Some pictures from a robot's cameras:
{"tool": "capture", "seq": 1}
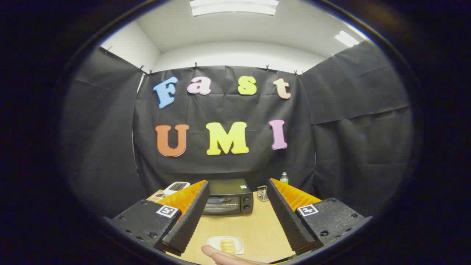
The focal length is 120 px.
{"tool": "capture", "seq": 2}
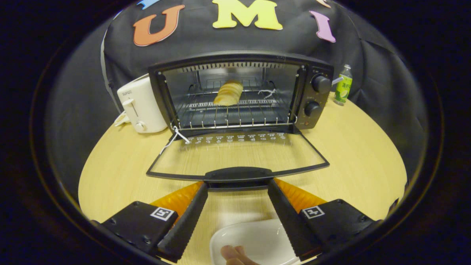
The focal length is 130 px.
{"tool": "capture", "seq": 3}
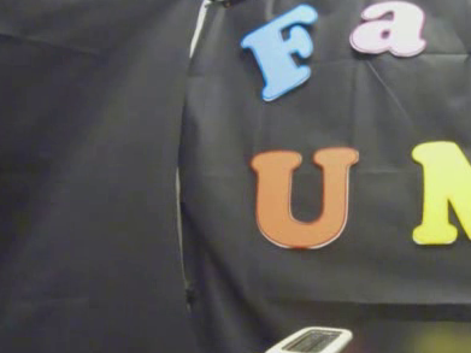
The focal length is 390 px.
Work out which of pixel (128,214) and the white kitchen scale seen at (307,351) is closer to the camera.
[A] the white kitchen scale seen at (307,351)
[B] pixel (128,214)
[A] the white kitchen scale seen at (307,351)
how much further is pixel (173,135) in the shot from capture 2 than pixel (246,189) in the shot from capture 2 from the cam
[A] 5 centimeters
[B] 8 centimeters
[B] 8 centimeters
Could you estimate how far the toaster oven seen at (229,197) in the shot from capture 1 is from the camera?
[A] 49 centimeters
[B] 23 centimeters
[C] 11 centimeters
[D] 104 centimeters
[A] 49 centimeters
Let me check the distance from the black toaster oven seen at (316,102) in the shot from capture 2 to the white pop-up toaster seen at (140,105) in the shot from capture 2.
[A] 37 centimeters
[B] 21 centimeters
[A] 37 centimeters
